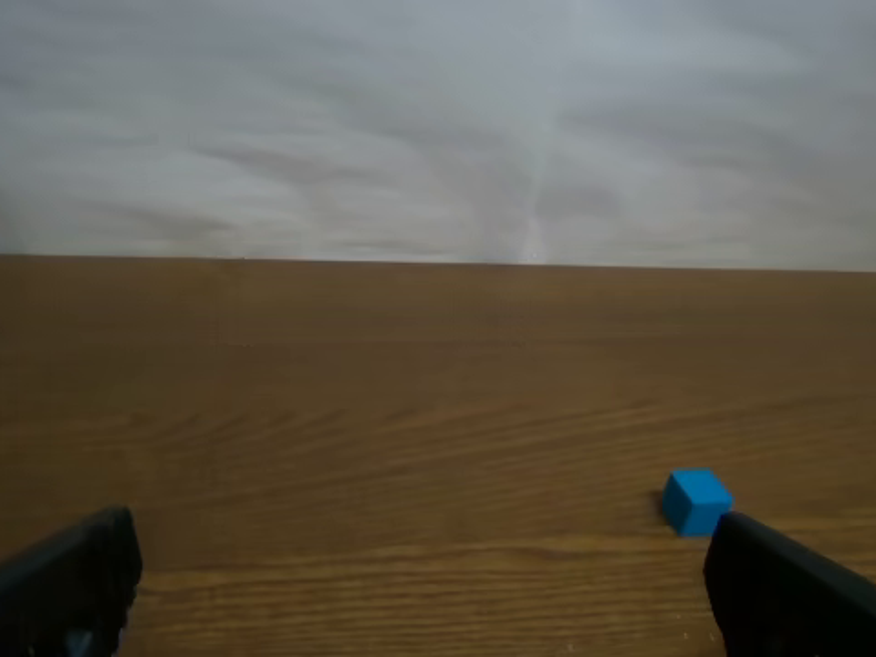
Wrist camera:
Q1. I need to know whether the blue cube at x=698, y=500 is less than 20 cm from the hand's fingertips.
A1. no

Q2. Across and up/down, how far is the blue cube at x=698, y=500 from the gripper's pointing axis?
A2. 14.6 cm right; 15.9 cm down

